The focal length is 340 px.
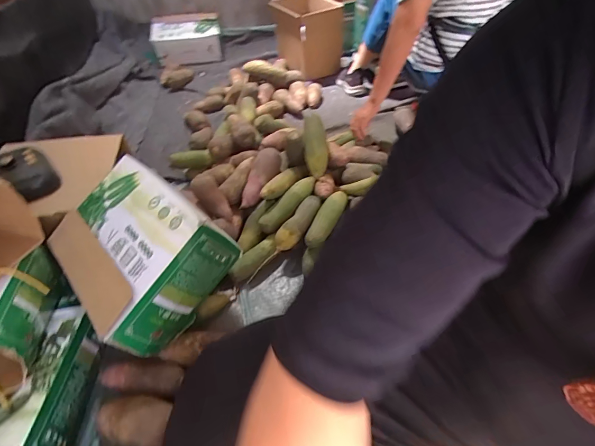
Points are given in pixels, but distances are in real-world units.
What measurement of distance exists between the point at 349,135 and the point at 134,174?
2.385 ft

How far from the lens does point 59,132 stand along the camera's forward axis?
1254 millimetres

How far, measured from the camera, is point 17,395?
569 millimetres

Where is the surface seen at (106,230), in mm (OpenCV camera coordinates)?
(-401, 16, 703)

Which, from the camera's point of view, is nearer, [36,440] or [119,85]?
[36,440]

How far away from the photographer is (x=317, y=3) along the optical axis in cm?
144.5

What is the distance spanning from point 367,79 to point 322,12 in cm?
34.5

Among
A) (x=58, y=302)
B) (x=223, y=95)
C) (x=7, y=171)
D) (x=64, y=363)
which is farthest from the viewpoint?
(x=223, y=95)

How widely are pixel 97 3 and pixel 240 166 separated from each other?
5.666 ft

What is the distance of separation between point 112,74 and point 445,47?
1.512 metres

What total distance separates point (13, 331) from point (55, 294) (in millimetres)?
206

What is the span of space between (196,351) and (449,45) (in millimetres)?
1081

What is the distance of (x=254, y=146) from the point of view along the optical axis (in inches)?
43.13

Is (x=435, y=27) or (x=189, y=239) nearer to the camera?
(x=189, y=239)

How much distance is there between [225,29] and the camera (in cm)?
197.8

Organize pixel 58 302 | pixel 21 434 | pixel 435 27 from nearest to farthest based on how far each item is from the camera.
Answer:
pixel 21 434 < pixel 58 302 < pixel 435 27

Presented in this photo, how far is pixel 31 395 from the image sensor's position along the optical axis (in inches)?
22.14

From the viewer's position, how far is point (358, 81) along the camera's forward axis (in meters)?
1.536

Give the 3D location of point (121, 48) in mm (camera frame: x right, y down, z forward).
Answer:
(-1100, -1090, 2105)

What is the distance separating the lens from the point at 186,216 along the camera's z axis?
62.6 centimetres

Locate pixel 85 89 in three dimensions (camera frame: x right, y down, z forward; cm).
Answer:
(-95.1, -59.9, 151.0)

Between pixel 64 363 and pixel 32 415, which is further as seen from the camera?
pixel 64 363

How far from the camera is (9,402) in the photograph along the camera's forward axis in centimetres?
55.6
